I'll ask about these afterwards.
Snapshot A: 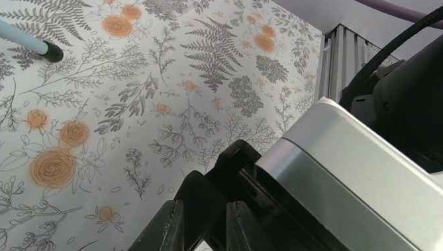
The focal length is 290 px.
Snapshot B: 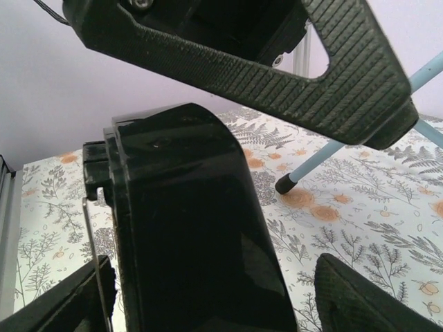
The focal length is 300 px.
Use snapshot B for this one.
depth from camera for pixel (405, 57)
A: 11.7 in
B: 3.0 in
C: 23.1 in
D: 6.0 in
C

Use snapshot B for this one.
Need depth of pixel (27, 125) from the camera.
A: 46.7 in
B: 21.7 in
B

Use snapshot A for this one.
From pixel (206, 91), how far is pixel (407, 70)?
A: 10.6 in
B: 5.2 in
A

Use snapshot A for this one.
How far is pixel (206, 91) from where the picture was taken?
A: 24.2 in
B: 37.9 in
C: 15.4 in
C

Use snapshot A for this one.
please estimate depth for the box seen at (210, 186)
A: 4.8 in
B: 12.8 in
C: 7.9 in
A

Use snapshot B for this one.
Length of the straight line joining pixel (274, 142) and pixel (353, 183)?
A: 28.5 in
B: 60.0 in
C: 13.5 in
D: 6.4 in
D

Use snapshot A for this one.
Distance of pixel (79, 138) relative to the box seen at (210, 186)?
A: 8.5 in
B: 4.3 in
A

